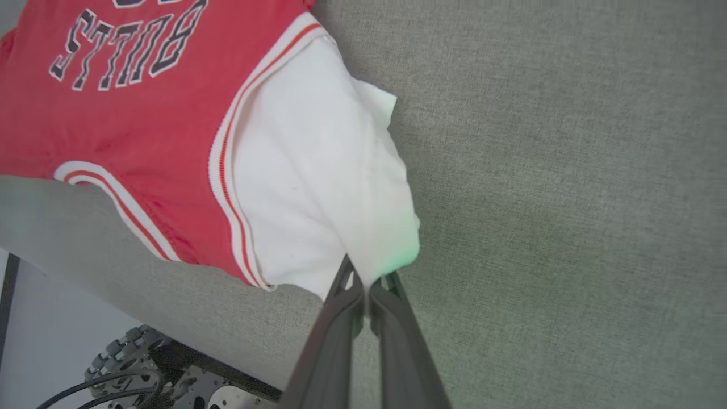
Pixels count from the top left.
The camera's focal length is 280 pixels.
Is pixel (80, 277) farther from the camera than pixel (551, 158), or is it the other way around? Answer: Pixel (80, 277).
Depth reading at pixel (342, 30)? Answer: Around 16.8 cm.
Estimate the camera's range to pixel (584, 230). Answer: Around 13.4 cm.
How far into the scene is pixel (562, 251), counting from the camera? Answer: Around 13.7 cm.
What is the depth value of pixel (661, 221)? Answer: Around 12.5 cm.
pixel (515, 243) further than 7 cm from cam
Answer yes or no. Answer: Yes.
